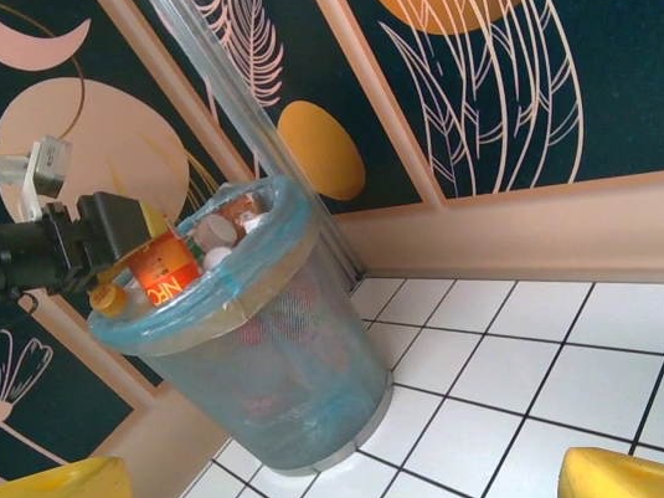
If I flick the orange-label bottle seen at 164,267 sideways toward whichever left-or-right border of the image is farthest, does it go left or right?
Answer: Right
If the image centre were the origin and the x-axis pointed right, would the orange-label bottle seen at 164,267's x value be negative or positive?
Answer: Negative
